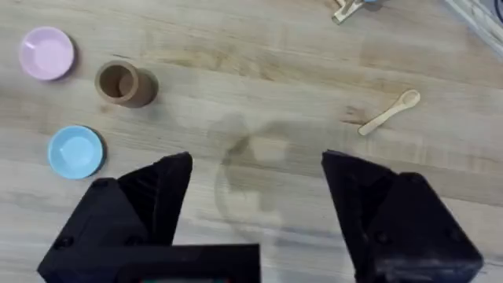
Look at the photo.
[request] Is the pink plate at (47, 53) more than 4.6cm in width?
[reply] yes
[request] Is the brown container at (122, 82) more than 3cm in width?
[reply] yes
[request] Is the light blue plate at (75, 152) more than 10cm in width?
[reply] no
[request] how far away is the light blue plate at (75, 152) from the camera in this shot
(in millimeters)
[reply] 429mm
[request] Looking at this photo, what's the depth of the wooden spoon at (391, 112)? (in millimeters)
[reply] 443mm
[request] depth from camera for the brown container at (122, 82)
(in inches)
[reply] 16.6in
